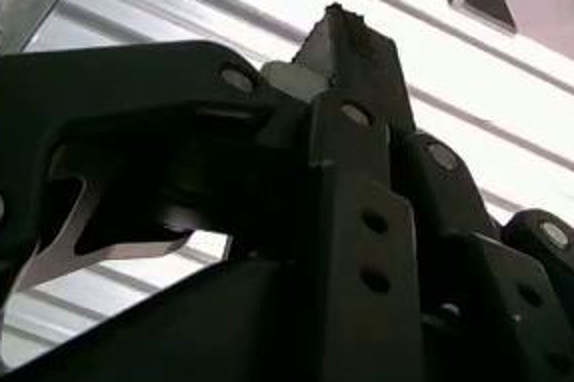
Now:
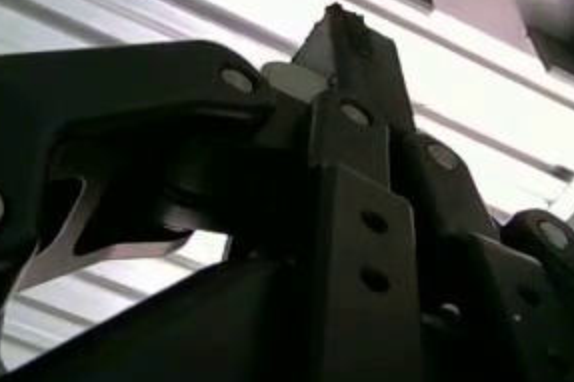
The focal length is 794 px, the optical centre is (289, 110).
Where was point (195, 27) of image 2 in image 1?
[269, 46]
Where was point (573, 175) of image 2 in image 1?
out of view
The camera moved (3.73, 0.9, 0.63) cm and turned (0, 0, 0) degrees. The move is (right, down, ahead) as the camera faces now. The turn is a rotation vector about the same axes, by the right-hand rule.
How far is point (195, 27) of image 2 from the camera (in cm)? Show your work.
Same point in image 1: (269, 46)
Lens distortion: small
Corrected for the turn = (269, 46) rotated by (0, 0, 0) degrees = (269, 46)
Shift in x = 269 - 195 = 74 px
Pixels from centre = 269 - 289 = -20 px
Depth = (focal length × move right - pixels from centre × move ahead) / shift = (794 × 3.73 - (-20) × 0.63) / 74 = (2961.62 - (-12.6)) / 74 = 2974.22 / 74 = 40.2 cm
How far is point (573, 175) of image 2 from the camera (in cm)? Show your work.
Same point in image 1: out of view, so can't triangulate
Depth by eye ≈ 43.6 cm
